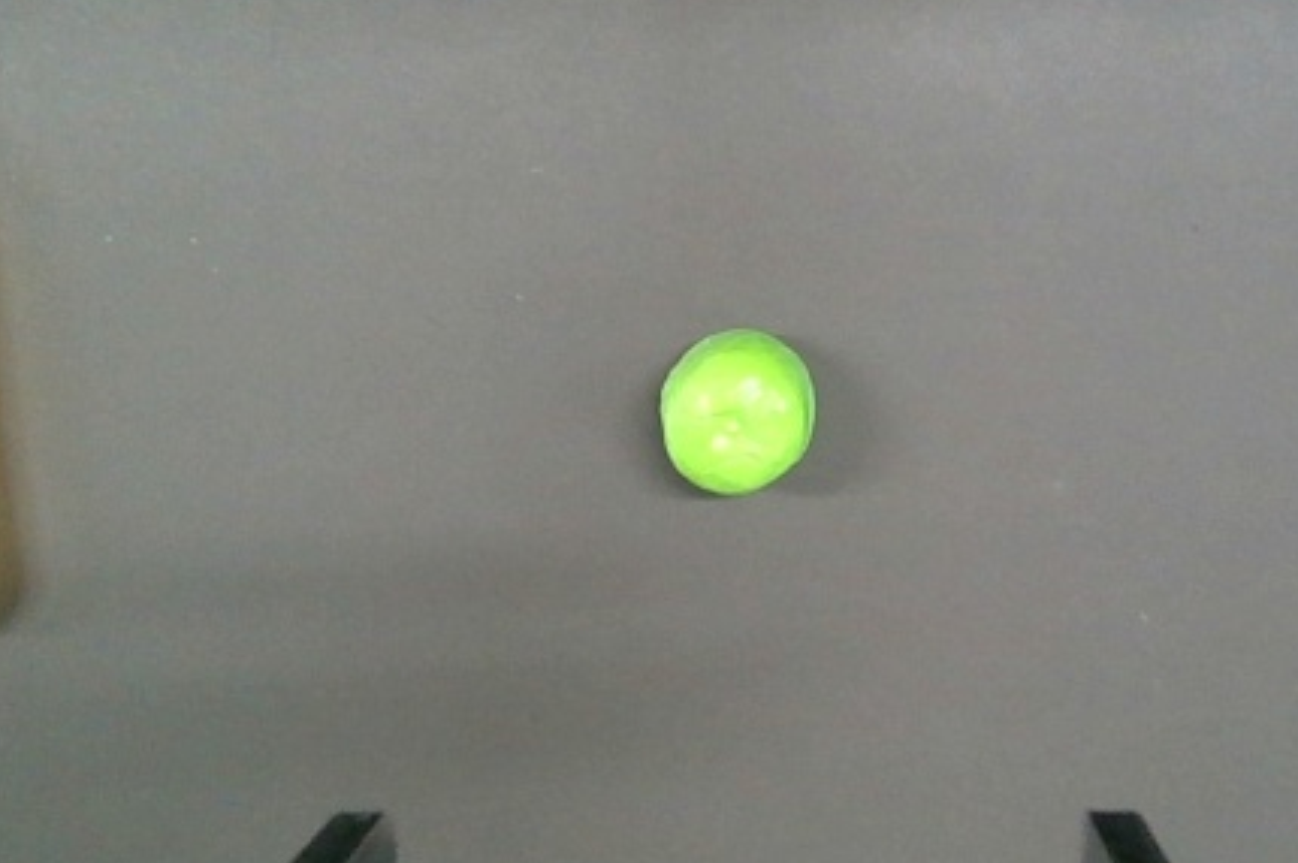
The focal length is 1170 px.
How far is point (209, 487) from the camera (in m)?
0.610
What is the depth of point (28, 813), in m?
0.649
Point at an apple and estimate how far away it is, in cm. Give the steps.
Location: (741, 411)
Opposite edges: (738, 330), (738, 496)
Size in the image = 496 − 330 = 166 px
True size ≈ 7.8 cm
Depth = focal length × true size / size in the image = 1170 × 7.8 / 166 = 55.0 cm
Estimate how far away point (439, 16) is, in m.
0.562
